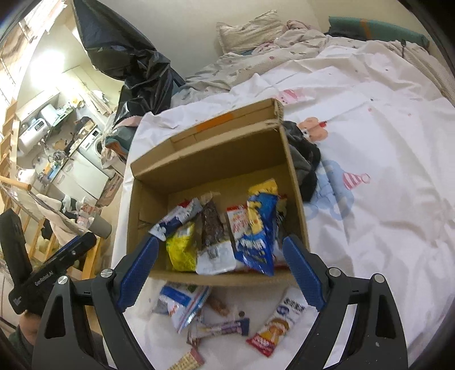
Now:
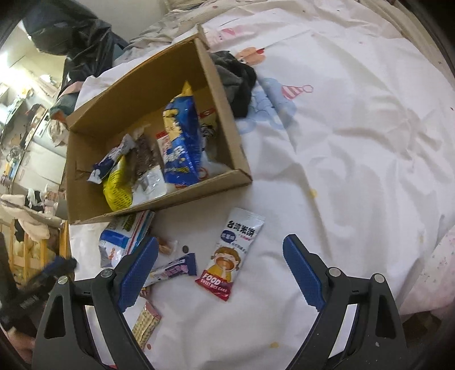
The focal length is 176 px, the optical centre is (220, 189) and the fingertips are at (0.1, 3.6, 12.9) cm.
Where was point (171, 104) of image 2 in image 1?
[255, 196]
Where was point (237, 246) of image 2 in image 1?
[289, 318]
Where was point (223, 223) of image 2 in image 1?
[280, 299]
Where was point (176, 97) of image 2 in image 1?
[261, 192]
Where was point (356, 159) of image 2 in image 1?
[394, 252]
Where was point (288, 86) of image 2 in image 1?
[348, 174]
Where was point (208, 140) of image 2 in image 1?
[279, 228]
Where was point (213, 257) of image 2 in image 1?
[267, 324]
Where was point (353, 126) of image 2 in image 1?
[397, 219]
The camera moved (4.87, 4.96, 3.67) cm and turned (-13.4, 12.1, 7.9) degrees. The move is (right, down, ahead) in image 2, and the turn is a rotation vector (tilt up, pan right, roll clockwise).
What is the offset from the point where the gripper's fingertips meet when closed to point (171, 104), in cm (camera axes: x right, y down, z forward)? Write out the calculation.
Same point in image 1: (255, 196)
Lens distortion: too large to triangulate
Depth by eye ≈ 17.4 cm
Right of the camera ≈ -5.4 cm
Down from the camera ≈ -9.5 cm
Offset = (right, down, depth) - fingertips = (-5.4, -9.5, 17.4) - (0.1, 3.6, 12.9) = (-5.5, -13.1, 4.5) cm
Between the fingers? no
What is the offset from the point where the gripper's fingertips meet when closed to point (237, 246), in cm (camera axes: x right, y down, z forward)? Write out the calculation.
Same point in image 1: (289, 318)
Lens distortion: too large to triangulate
Depth by eye ≈ 18.3 cm
Right of the camera ≈ 1.9 cm
Down from the camera ≈ 6.2 cm
Offset = (right, down, depth) - fingertips = (1.9, 6.2, 18.3) - (0.1, 3.6, 12.9) = (1.8, 2.6, 5.4) cm
Between the fingers? no
